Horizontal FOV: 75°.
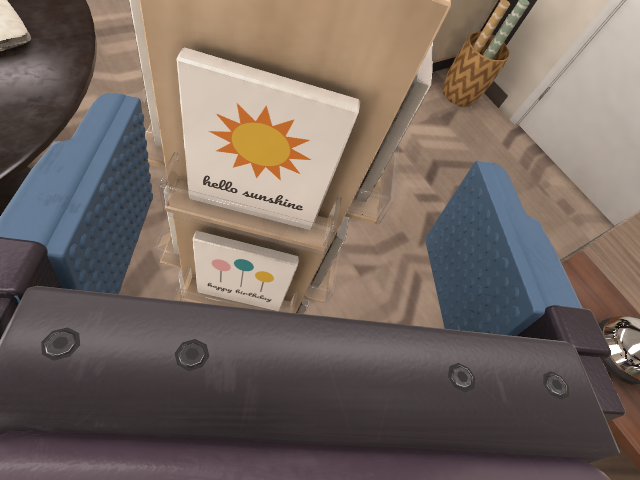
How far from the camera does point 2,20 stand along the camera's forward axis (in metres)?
1.011

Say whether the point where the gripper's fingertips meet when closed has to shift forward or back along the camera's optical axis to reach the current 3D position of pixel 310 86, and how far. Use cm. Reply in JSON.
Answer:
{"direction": "forward", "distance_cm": 11.5}

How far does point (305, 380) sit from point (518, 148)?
2722mm

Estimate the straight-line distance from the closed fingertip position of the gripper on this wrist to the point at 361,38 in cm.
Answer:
13.4

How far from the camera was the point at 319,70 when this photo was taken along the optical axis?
0.246 meters

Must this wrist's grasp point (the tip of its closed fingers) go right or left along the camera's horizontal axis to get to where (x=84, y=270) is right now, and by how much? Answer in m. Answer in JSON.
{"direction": "left", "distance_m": 0.044}

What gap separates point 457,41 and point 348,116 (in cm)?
261.6

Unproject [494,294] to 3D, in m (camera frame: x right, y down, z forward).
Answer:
(0.044, 0.014, 0.105)

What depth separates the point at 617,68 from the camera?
200.9 centimetres

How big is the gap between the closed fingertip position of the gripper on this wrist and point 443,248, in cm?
5.0

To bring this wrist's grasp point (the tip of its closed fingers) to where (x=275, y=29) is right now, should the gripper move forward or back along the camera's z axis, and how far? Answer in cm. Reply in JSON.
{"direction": "forward", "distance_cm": 9.9}

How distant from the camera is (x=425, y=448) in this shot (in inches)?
2.45

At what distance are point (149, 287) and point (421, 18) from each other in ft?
5.122

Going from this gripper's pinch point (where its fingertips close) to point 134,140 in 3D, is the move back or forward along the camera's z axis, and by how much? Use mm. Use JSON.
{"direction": "back", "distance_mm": 25}

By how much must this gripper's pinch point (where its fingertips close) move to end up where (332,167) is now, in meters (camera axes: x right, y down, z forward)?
(0.013, -0.031, 0.158)

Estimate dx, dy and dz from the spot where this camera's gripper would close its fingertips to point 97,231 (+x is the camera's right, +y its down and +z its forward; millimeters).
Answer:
(-43, 17, -42)

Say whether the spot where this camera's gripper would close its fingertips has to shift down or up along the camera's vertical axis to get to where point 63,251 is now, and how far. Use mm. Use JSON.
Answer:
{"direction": "down", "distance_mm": 21}

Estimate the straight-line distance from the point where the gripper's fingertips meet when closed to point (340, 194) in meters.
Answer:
0.215

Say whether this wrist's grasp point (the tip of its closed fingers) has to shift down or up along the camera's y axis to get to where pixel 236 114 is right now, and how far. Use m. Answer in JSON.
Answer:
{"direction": "up", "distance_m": 0.060}

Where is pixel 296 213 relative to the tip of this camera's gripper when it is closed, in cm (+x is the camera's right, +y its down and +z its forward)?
(-1.5, -0.3, 21.3)
